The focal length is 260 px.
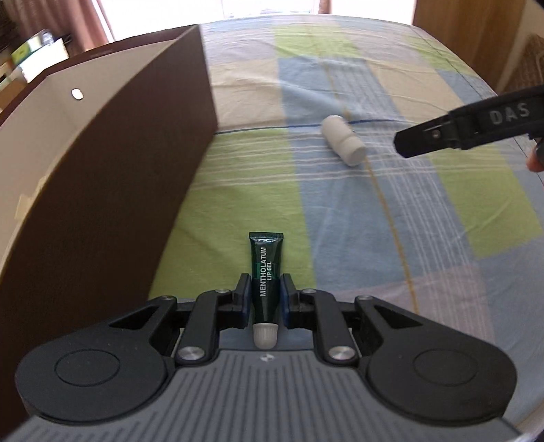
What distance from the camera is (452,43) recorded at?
507 millimetres

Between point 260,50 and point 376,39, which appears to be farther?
point 376,39

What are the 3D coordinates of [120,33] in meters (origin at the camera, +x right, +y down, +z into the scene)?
(-0.909, -1.134, 1.027)

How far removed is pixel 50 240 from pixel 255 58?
0.38 m

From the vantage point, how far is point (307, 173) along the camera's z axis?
0.728 ft

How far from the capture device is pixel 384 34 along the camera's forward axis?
0.42m

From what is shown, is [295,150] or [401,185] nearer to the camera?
[401,185]

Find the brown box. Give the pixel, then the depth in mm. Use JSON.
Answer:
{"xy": [110, 191], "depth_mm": 117}

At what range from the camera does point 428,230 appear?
18.7 cm

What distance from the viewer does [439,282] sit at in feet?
0.54

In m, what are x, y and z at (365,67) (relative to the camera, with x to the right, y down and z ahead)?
(0.144, -0.234, 0.324)

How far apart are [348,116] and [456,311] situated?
22.4cm

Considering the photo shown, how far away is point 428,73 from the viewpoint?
12.90 inches

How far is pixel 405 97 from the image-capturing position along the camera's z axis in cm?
28.4

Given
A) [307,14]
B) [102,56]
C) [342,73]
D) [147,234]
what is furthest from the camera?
[307,14]

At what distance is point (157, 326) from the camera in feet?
0.23

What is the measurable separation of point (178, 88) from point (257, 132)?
0.346 ft

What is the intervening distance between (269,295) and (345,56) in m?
0.39
